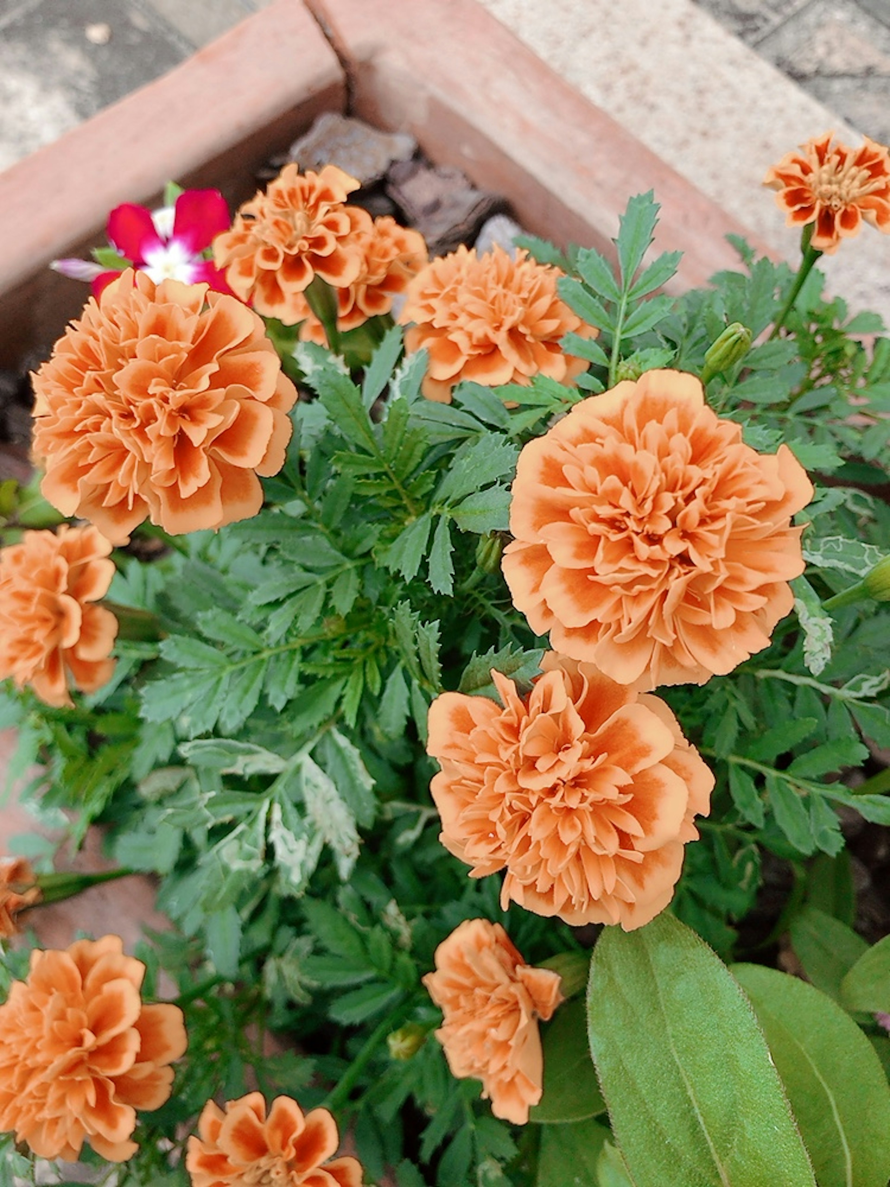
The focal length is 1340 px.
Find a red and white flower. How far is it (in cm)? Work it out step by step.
Pixel: (161, 242)
Opposite edges: (57, 271), (230, 221)
Span in the image = √((230 - 57)² + (271 - 221)²) = 180 px
Real span ≈ 4.4 cm
Distance = focal length · real span / span in the image = 1340 · 4.4 / 180 = 32.8 cm
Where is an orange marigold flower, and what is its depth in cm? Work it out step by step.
Pixel: (654, 534)
Opposite edges: (573, 408), (735, 665)
Span in the image = √((735 - 573)² + (665 - 408)²) = 304 px
Real span ≈ 4.8 cm
Distance = focal length · real span / span in the image = 1340 · 4.8 / 304 = 21.2 cm
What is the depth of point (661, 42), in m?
0.424
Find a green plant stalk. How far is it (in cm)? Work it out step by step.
Pixel: (363, 1058)
Opposite edges: (328, 1108), (408, 1001)
Span in the image = √((408 - 328)² + (1108 - 1001)²) = 134 px
Real span ≈ 2.9 cm
Distance = focal length · real span / span in the image = 1340 · 2.9 / 134 = 29.0 cm
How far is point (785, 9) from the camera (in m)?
0.476
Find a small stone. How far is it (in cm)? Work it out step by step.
Pixel: (350, 147)
Opposite edges: (292, 144), (414, 152)
Span in the image = √((414 - 292)² + (152 - 144)²) = 122 px
Real span ≈ 3.5 cm
Distance = focal length · real span / span in the image = 1340 · 3.5 / 122 = 38.4 cm
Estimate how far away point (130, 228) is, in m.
0.325
